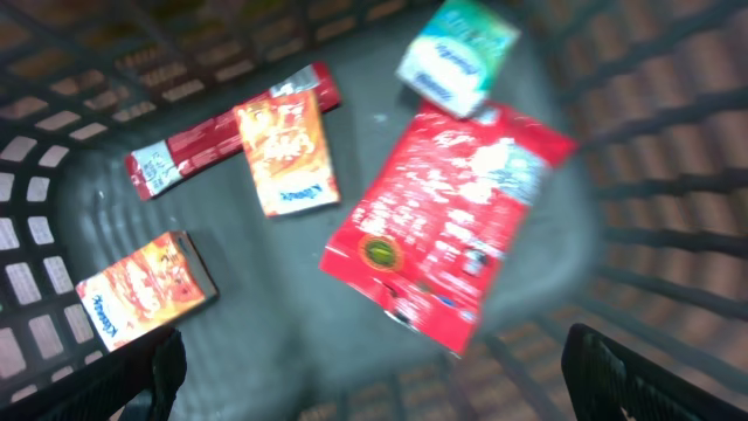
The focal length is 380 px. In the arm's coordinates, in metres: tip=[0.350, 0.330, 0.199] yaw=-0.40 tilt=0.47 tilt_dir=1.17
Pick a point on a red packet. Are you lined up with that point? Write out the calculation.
Red packet: pixel (416, 249)
Going straight down, the gripper lands at: (373, 265)
Error right in the image: about 0.029 m
Error up in the image: about 0.012 m
Image right, in the arm's axes = (cos(yaw), sin(yaw)) = (cos(-0.40), sin(-0.40)) = (0.921, -0.389)
Image up, in the arm's axes = (-sin(yaw), cos(yaw)) = (0.389, 0.921)
Move = error right * image right + error up * image up = 0.029 * (0.921, -0.389) + 0.012 * (0.389, 0.921) = (0.031, 0.000) m
Goal = tip + move = (0.350, 0.330) + (0.031, 0.000) = (0.381, 0.330) m
Distance to move = sqrt(0.031^2 + 0.000^2) = 0.031 m
Lined up (within 0.02 m)? 0.031 >= 0.02, so no
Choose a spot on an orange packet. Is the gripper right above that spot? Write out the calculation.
Orange packet: pixel (278, 121)
Going straight down, the gripper lands at: (373, 265)
Error right in the image: about -0.060 m
Error up in the image: about 0.094 m
Image right, in the arm's axes = (cos(yaw), sin(yaw)) = (cos(-0.40), sin(-0.40)) = (0.921, -0.389)
Image up, in the arm's axes = (-sin(yaw), cos(yaw)) = (0.389, 0.921)
Move = error right * image right + error up * image up = -0.060 * (0.921, -0.389) + 0.094 * (0.389, 0.921) = (-0.019, 0.110) m
Goal = tip + move = (0.350, 0.330) + (-0.019, 0.110) = (0.331, 0.440) m
Distance to move = sqrt((-0.019)^2 + 0.110^2) = 0.112 m
Lined up (within 0.02 m)? 0.112 >= 0.02, so no
